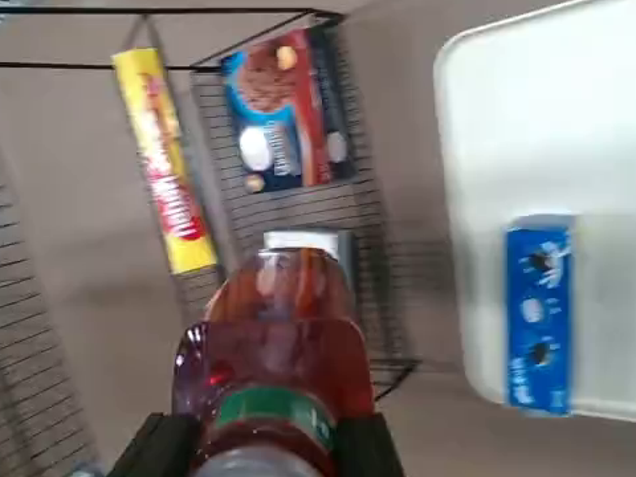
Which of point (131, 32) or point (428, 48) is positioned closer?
point (428, 48)

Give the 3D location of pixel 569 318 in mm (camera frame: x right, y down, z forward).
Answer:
(215, 69, 441)

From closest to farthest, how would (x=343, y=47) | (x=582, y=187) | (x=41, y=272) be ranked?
1. (x=582, y=187)
2. (x=343, y=47)
3. (x=41, y=272)

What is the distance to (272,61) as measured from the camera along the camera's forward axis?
0.549 metres

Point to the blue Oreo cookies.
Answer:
(537, 313)

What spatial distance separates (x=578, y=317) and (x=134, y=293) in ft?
2.292

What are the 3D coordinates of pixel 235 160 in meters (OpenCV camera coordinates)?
(-0.110, -0.102, 0.682)

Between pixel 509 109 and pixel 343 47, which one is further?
pixel 343 47

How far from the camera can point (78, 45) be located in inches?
31.94

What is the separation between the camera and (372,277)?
2.010 feet

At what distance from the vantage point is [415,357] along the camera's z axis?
1.983ft

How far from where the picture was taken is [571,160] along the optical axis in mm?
472

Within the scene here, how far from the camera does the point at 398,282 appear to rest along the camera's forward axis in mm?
597

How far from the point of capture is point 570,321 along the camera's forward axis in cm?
44.2

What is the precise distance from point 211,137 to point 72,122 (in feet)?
1.087

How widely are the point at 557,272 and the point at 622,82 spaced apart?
0.540 feet

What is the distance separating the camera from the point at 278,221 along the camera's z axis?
667 millimetres

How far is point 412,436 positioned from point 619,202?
0.360m

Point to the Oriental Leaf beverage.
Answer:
[281, 334]
